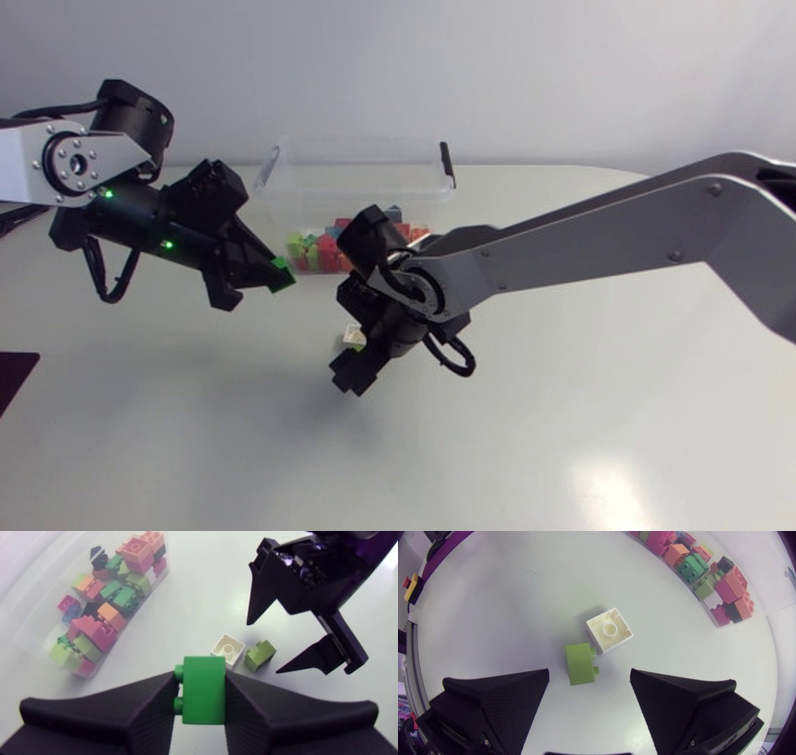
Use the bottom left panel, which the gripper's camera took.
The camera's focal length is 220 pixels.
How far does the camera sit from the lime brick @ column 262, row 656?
9.6 inches
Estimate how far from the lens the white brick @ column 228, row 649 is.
10.4 inches
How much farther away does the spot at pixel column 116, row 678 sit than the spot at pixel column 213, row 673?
7.0 inches
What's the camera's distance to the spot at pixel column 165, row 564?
12.9 inches
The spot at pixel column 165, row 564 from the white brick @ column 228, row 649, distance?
6.8 inches
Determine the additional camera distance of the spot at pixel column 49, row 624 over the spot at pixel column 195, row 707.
3.0 inches
